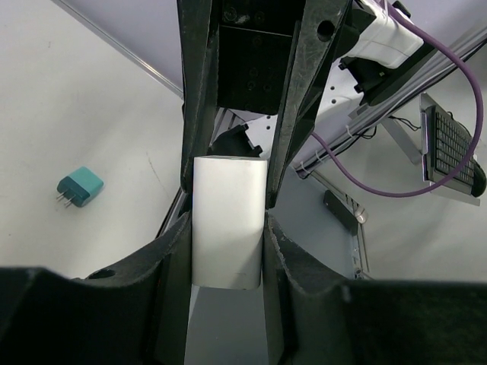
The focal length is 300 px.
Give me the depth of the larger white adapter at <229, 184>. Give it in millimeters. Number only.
122
